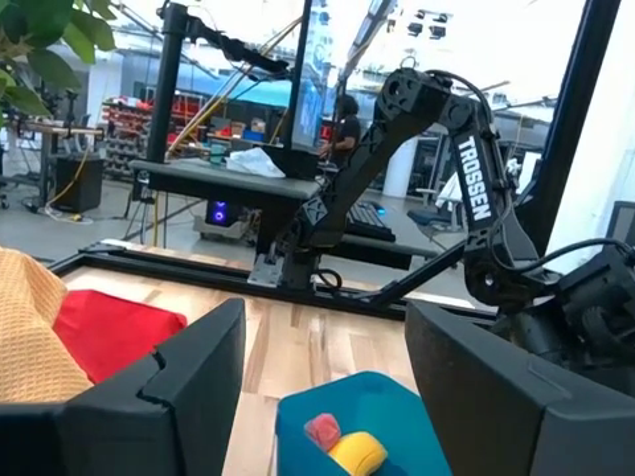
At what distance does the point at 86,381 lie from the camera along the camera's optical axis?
252 mm

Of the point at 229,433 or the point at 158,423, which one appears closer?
the point at 158,423

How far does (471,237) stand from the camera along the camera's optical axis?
0.477 m

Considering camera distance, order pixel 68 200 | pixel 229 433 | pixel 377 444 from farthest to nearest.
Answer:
pixel 68 200 → pixel 377 444 → pixel 229 433

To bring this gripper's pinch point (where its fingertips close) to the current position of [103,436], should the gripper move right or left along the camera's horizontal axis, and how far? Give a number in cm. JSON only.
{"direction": "left", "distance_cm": 2.3}

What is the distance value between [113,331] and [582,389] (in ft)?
1.224

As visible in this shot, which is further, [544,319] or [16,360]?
[544,319]

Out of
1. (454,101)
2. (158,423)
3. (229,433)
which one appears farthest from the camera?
(454,101)

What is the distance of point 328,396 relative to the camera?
0.378 m

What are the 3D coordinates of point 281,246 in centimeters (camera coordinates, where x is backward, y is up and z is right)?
(-73.5, -1.4, -6.4)

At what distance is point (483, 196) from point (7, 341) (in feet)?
1.473

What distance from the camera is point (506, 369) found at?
0.230ft

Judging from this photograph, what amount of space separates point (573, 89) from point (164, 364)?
67.8 centimetres

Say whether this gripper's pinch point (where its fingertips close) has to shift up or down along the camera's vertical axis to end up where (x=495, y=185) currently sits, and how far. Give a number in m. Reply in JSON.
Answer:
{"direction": "up", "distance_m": 0.075}

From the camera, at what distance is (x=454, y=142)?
0.510 metres

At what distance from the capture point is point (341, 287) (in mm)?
789

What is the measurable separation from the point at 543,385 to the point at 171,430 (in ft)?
0.176

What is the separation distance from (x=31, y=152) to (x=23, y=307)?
4030 mm

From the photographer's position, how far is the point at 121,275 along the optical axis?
0.684 metres

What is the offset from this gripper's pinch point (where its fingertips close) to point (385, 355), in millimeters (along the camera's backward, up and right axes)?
(-488, -142, 90)

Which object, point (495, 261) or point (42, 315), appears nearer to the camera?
point (42, 315)

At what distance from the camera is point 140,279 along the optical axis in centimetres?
68.3

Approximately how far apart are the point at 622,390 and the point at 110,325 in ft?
1.387

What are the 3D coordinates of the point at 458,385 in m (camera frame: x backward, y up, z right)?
(-0.081, -0.027, 0.026)

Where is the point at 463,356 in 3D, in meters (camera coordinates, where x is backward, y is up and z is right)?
(-0.079, -0.021, 0.026)

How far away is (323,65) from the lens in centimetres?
99.8

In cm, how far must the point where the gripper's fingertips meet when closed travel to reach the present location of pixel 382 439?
32.4
